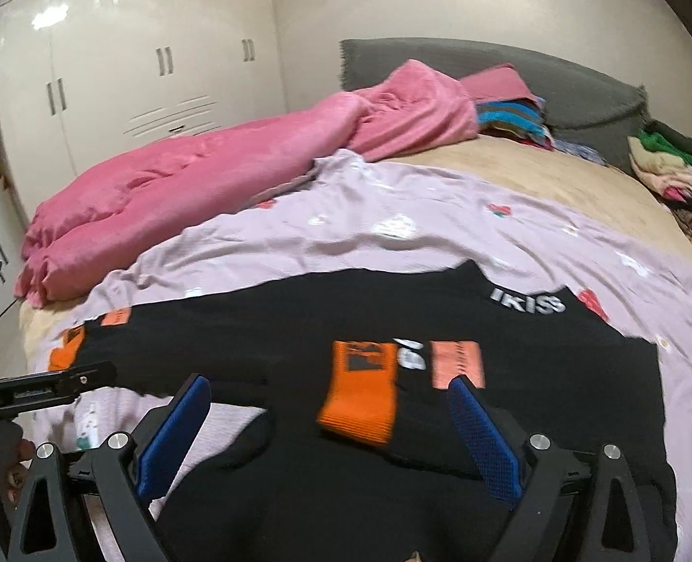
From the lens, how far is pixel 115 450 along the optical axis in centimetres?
5.3

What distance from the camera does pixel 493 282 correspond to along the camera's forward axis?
32.3 cm

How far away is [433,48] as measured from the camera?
4.845 feet

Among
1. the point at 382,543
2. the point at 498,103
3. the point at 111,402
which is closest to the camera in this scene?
the point at 382,543

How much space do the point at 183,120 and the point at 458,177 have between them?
6.559 feet

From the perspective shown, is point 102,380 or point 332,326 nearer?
point 102,380

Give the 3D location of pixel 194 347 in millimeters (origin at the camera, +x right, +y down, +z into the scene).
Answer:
(-145, 64, 256)

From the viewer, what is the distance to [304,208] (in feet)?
1.777

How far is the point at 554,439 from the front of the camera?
0.160m

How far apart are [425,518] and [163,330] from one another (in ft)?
0.990

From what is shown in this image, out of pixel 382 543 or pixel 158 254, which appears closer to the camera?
pixel 382 543

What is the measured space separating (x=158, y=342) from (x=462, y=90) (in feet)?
5.288

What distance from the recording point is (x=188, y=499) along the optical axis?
129 mm

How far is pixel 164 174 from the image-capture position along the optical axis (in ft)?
1.879

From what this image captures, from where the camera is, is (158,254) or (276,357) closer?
(276,357)

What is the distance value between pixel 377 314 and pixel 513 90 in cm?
162.6

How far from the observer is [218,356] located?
0.246m

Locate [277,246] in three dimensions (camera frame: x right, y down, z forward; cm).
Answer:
(-9.1, -4.7, 39.0)

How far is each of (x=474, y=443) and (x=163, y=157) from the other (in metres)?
0.817

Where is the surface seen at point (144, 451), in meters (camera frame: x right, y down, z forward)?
(-0.054, 0.046, 0.057)

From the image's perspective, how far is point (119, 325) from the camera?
0.942ft

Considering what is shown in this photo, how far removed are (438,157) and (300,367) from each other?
0.873 meters

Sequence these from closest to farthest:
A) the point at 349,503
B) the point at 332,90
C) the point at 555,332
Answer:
the point at 349,503, the point at 555,332, the point at 332,90
